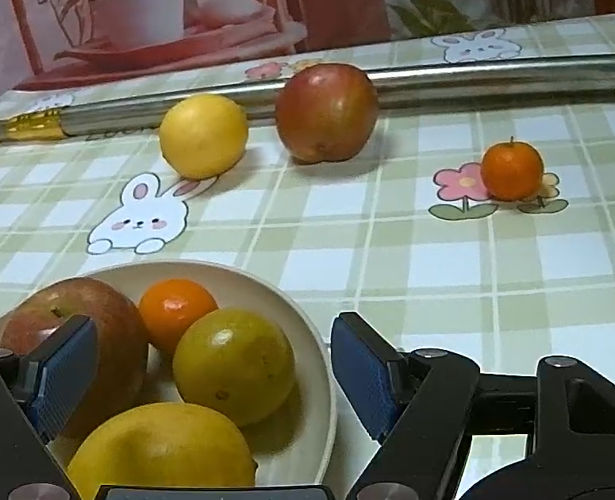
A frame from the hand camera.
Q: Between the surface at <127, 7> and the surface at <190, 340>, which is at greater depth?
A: The surface at <127, 7> is further.
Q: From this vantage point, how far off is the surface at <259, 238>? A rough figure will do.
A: It's about 34 centimeters away.
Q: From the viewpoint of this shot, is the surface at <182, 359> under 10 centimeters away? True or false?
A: false
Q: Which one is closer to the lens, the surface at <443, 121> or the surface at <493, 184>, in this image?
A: Should be the surface at <493, 184>.
